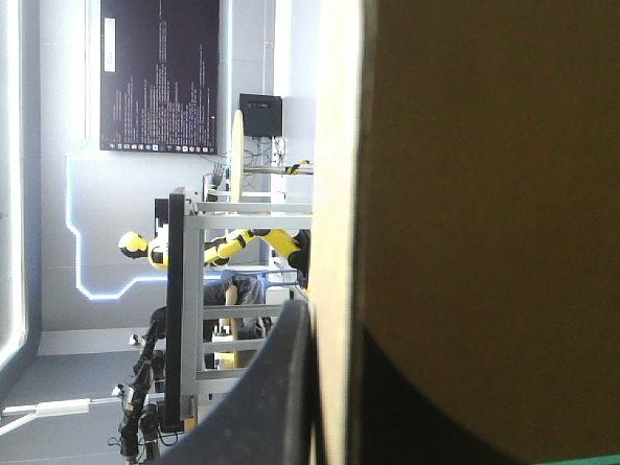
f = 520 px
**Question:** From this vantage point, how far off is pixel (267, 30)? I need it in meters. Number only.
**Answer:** 4.29

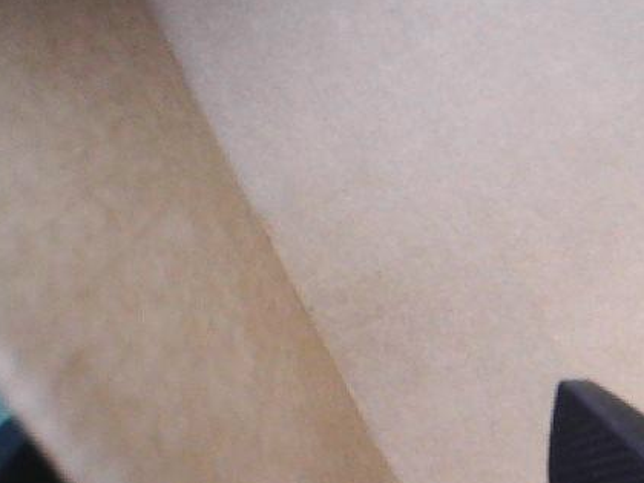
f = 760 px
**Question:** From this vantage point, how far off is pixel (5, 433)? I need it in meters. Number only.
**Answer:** 0.10

